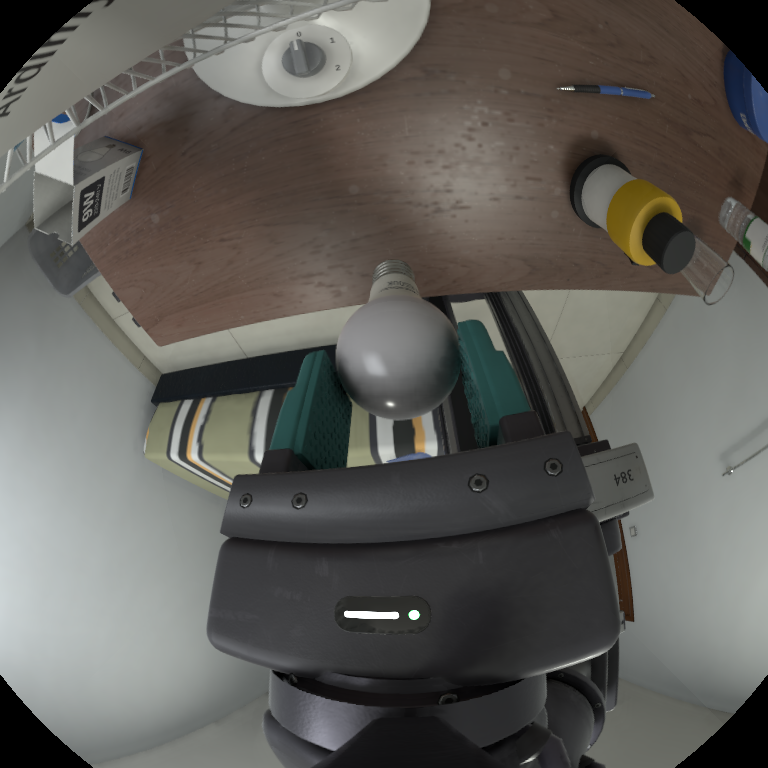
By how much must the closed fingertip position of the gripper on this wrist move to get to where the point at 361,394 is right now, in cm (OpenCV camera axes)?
(-1.6, 1.2, -1.2)

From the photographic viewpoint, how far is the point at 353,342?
0.376 feet

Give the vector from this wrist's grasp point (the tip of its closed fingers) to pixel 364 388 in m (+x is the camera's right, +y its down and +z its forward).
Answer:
(-0.015, 0.009, -0.015)

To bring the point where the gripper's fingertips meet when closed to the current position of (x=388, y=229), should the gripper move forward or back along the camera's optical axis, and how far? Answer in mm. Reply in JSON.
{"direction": "forward", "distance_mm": 154}

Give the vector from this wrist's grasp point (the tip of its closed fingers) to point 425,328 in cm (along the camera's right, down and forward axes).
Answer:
(0.9, -1.4, -2.1)

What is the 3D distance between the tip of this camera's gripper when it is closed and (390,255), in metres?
0.230

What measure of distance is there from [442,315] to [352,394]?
0.052 metres

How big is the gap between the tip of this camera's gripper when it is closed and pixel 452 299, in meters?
0.938

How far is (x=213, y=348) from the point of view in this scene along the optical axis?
1.479 metres

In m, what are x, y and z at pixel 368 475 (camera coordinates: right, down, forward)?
(-0.004, 0.022, 0.067)

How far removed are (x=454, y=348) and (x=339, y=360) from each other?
4.9cm

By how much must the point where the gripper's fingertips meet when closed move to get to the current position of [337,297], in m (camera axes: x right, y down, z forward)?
(-0.067, -0.104, 0.229)

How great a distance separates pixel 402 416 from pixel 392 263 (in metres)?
0.093

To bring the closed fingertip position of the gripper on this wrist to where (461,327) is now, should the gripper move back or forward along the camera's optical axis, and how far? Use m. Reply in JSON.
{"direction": "back", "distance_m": 0.022}

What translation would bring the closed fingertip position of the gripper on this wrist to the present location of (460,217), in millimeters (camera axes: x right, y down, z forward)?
(76, -174, 141)

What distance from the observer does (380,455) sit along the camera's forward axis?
114.3 centimetres

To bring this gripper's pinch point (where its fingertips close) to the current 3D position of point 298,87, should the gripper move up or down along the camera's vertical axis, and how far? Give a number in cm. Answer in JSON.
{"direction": "up", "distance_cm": 22.0}

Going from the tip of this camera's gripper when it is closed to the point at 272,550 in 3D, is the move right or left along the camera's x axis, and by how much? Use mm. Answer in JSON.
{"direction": "left", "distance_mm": 33}

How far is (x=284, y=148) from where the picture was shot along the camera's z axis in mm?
200

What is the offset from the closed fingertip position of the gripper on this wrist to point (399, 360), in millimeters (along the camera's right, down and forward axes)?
(-1, -1, -23)
